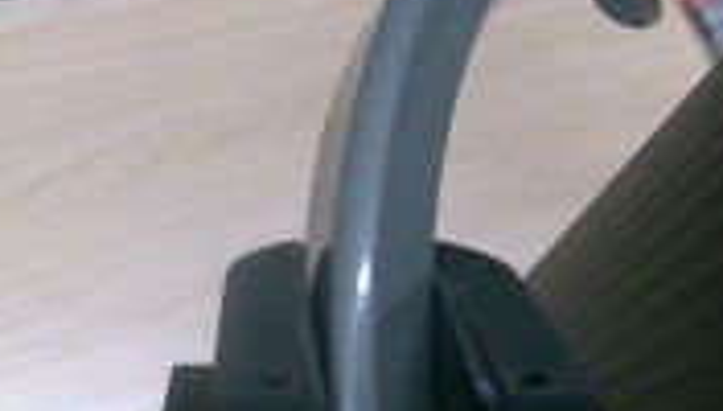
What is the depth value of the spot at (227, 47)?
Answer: The camera is 48 centimeters from the spot at (227, 47).
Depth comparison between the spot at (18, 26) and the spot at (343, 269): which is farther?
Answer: I'd go with the spot at (18, 26).
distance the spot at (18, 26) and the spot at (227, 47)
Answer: My estimate is 11 centimeters.
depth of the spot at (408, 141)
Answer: The spot at (408, 141) sits about 10 centimeters away.
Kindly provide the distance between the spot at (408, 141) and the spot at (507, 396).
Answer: The distance is about 3 centimeters.
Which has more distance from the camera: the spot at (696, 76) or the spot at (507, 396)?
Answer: The spot at (696, 76) is farther.
